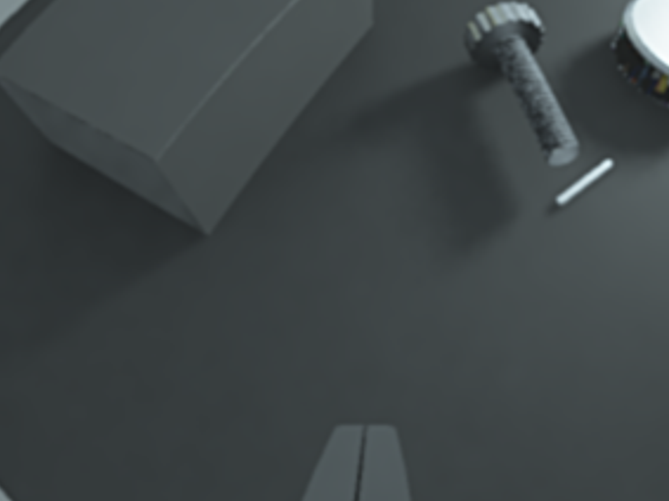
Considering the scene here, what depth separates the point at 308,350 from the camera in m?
0.277

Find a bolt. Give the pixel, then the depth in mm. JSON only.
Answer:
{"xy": [509, 46], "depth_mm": 299}

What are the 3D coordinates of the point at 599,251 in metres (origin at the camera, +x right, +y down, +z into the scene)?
(0.143, 0.000, 0.280)

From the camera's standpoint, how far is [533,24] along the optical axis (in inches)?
11.63

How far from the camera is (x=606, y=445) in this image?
242 mm

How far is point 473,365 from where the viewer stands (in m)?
0.265

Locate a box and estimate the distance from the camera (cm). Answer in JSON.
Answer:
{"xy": [195, 46], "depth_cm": 25.9}

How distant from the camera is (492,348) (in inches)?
10.52

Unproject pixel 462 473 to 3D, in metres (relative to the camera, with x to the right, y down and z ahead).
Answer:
(0.059, 0.106, 0.246)

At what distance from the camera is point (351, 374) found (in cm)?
27.0

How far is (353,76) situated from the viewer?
340 mm

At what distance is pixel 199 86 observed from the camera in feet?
0.814
